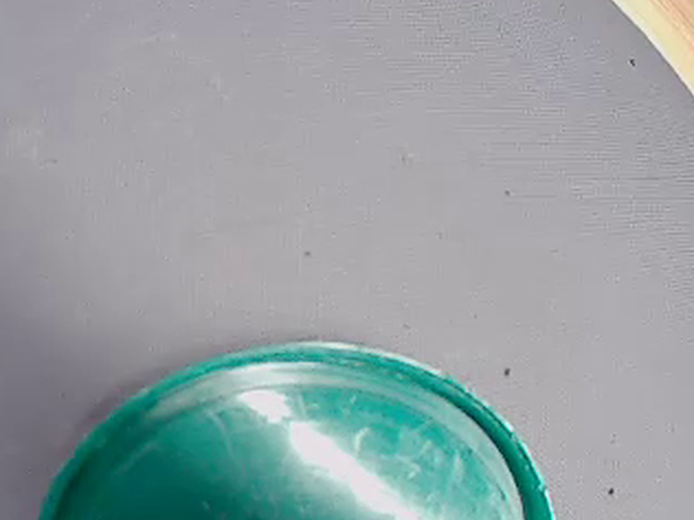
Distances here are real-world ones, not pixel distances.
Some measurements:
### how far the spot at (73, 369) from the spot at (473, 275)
Approx. 63 mm.

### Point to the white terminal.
No white terminal in view.

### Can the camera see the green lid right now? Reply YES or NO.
YES.

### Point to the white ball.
Can't see any white ball.

